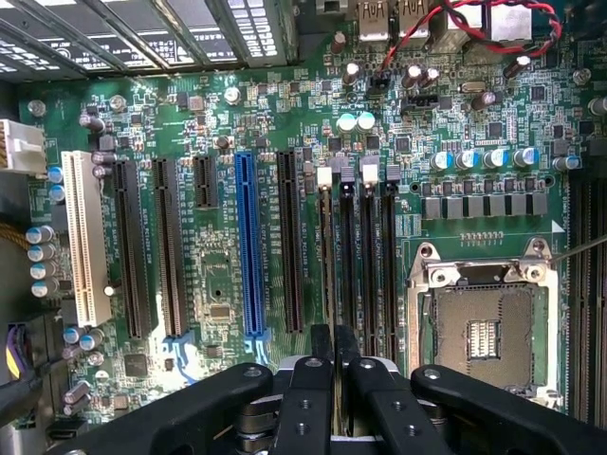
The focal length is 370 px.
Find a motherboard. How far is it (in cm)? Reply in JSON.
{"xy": [230, 210], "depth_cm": 19.2}
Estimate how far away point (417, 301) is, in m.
0.190
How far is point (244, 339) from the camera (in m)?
0.197
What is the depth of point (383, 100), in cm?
18.5
